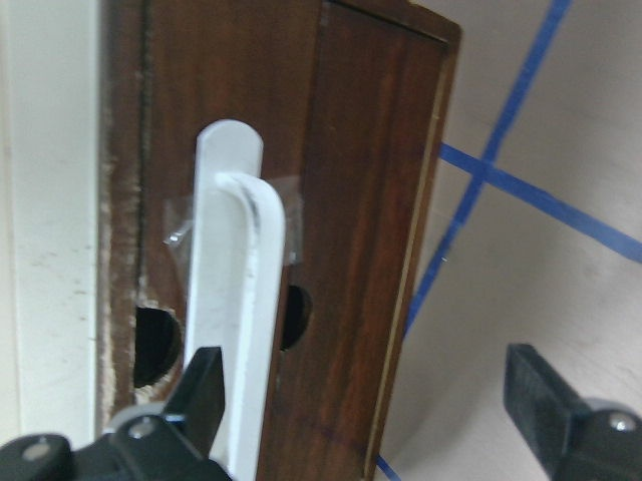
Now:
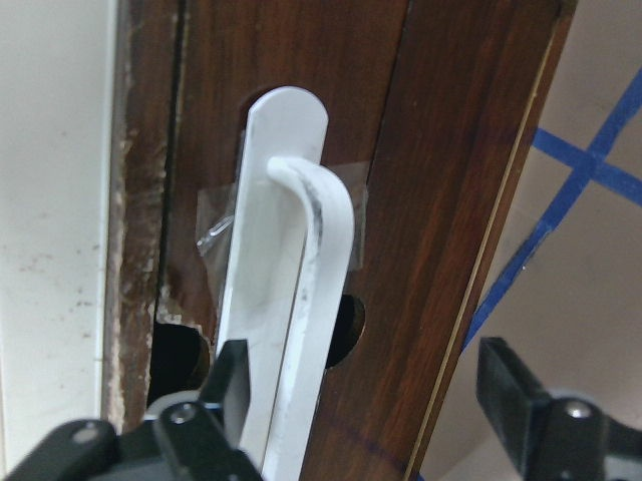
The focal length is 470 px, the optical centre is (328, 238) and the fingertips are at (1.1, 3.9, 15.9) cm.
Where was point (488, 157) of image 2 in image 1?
[402, 169]
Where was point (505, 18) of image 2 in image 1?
[400, 59]
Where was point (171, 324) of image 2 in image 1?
[149, 308]
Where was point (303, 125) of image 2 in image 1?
[242, 148]
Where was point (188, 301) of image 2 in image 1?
[162, 288]
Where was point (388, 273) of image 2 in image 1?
[328, 267]
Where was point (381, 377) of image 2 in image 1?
[332, 361]
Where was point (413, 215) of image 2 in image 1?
[344, 219]
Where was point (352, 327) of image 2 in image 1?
[302, 315]
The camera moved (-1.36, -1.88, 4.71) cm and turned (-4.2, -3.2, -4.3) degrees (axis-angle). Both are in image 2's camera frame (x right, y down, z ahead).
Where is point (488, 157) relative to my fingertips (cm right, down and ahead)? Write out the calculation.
Match in image 1: (402, 169)
Lens distortion: small
Corrected for the turn = (402, 169) rotated by (4.2, 3.2, 4.3) degrees = (437, 139)
Shift in x = 437 - 488 = -51 px
Pixels from centre = 437 - 328 = 109 px
Depth = (focal length × move right - pixels from centre × move ahead) / shift = (470 × (-1.36) - 109 × 4.71) / (-51) = (-639.2 - 513.39) / (-51) = -1152.59 / (-51) = 22.6 cm
Right of the camera = (x - centre x) × depth / focal length = (488 - 328) × 22.6 / 470 = 7.7 cm
Down from the camera = (y - centre y) × depth / focal length = (157 - 238) × 22.6 / 470 = -3.9 cm
Offset = (right, down, depth) - fingertips = (7.7, -3.9, 22.6) - (1.1, 3.9, 15.9) = (6.6, -7.8, 6.7) cm
If I closed now, would that point be between the fingertips? no
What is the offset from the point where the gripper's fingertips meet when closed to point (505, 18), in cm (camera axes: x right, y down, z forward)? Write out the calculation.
Match in image 1: (400, 59)
Lens distortion: small
Corrected for the turn = (400, 59) rotated by (4.2, 3.2, 4.3) degrees = (445, 23)
Shift in x = 445 - 505 = -60 px
Pixels from centre = 445 - 328 = 117 px
Depth = (focal length × move right - pixels from centre × move ahead) / shift = (470 × (-1.36) - 117 × 4.71) / (-60) = (-639.2 - 551.07) / (-60) = -1190.27 / (-60) = 19.8 cm
Right of the camera = (x - centre x) × depth / focal length = (505 - 328) × 19.8 / 470 = 7.5 cm
Down from the camera = (y - centre y) × depth / focal length = (18 - 238) × 19.8 / 470 = -9.3 cm
Offset = (right, down, depth) - fingertips = (7.5, -9.3, 19.8) - (1.1, 3.9, 15.9) = (6.4, -13.2, 3.9) cm
If I closed now, would that point be between the fingertips? no
